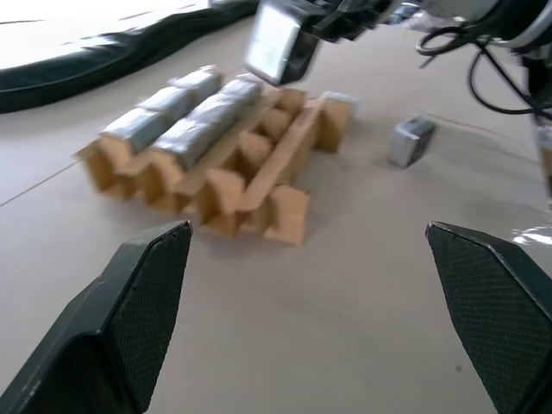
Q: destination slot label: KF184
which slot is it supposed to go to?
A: slot KF184
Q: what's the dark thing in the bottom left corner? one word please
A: gripper
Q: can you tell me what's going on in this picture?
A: a robot's wrist camera looks out past two dark gripper fingers at a pale tabletop, with a cardboard divider holding silvery blocks and another robot arm reaching in from the top.
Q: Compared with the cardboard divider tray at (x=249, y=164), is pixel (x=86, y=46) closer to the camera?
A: no
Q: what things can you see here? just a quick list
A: gripper fingers, cardboard divider, silvery blocks, robot arm, black cable, table
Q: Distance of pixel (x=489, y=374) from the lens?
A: The depth is 7 centimeters.
